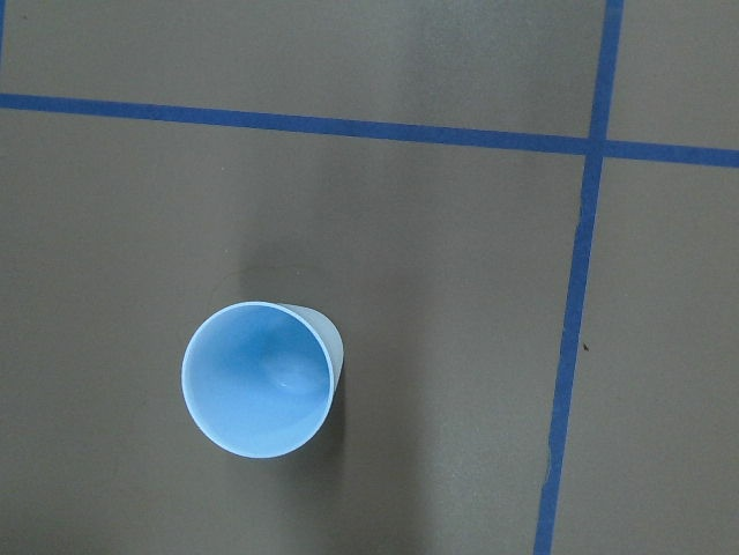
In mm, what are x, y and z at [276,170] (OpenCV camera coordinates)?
(-60, -67, 341)

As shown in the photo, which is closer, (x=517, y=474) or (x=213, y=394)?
(x=213, y=394)

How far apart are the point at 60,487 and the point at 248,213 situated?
23.4 centimetres

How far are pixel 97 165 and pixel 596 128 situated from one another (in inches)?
12.57

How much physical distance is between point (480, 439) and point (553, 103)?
0.686 ft

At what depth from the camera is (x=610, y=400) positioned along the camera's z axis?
321 millimetres

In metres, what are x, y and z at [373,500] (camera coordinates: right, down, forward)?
(0.002, 0.144, 0.342)

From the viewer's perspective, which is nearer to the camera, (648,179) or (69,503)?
(648,179)

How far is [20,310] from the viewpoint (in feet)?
1.208

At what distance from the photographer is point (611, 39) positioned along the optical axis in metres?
0.311

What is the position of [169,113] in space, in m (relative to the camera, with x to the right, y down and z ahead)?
(-0.131, -0.106, 0.348)

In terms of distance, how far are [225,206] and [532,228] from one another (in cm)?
19.4

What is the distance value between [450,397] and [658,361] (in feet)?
0.409

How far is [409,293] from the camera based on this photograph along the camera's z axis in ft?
1.094

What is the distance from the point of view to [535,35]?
12.47 inches

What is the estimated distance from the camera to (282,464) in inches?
13.75

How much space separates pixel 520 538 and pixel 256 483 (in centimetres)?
17.2

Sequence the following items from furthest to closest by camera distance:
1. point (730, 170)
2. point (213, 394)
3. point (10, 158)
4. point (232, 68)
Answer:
point (10, 158)
point (232, 68)
point (730, 170)
point (213, 394)

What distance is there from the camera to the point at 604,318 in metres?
0.319

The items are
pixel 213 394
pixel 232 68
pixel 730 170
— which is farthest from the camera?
pixel 232 68

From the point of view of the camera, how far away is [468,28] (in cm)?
32.2

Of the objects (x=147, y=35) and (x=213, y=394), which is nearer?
(x=213, y=394)

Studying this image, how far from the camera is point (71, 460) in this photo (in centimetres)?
36.8
